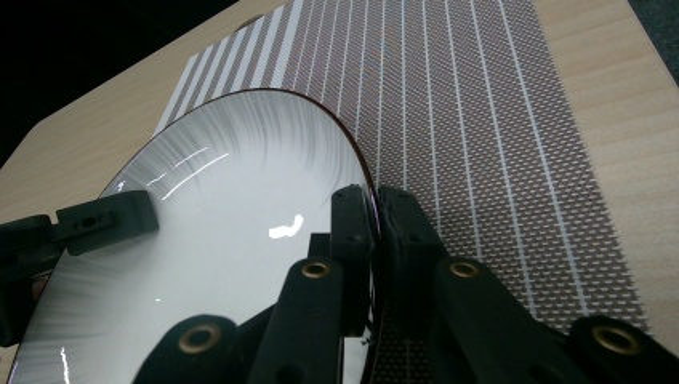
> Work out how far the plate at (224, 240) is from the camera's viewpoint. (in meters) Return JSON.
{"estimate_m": 0.175}
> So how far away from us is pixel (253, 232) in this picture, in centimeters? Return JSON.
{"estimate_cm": 16.7}
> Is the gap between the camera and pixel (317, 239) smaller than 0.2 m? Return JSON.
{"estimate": true}
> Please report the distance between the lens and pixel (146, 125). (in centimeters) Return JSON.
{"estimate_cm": 33.5}
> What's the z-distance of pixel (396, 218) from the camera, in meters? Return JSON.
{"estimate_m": 0.084}
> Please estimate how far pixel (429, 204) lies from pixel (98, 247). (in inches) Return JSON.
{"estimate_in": 6.3}
